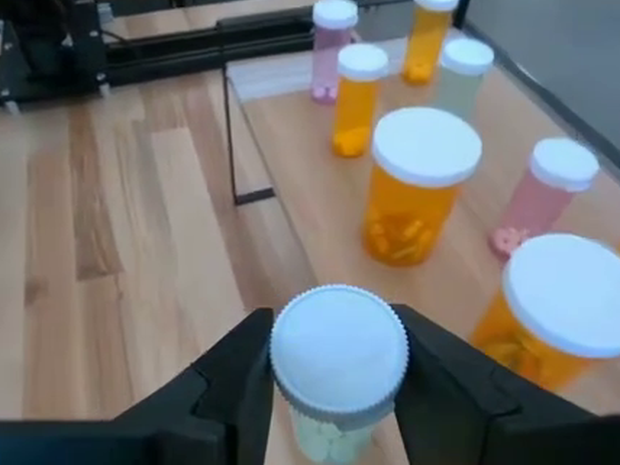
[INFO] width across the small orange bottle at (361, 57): 2 cm
